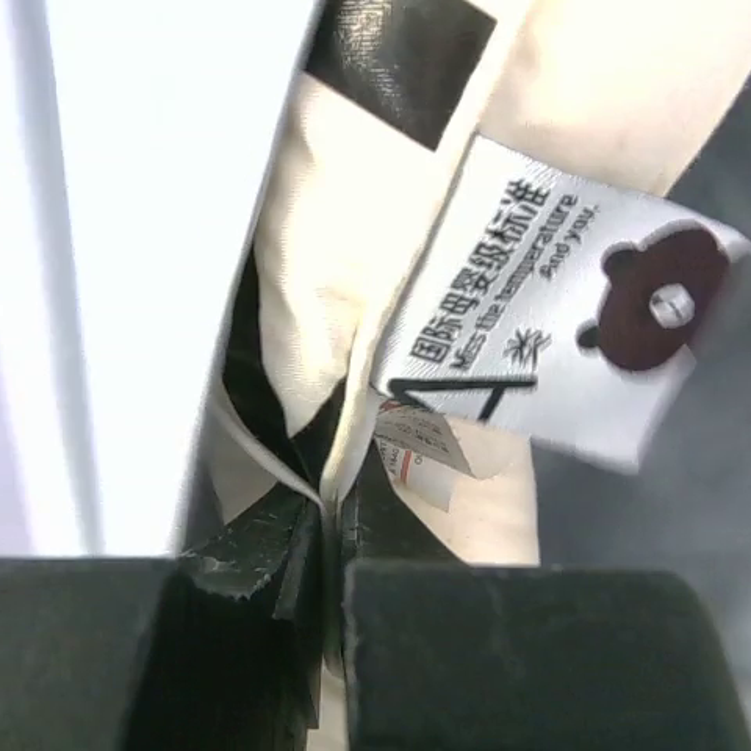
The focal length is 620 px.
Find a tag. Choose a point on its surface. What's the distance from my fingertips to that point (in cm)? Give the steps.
Where the fingertips would meet: pixel (341, 448), depth ≈ 14.9 cm
Tag: pixel (557, 301), depth ≈ 8.7 cm
Ahead = object depth − fingertip depth = 8.7 − 14.9 = -6.2 cm
Right of the fingertips ≈ 3.3 cm
Down from the fingertips ≈ -2.8 cm
Straight-line distance = √(ahead² + right² + down²) = √((-6.2)² + 3.3² + (-2.8)²) = 7.6 cm
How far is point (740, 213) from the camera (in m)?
0.22
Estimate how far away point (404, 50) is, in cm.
7.1
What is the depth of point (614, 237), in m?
0.08
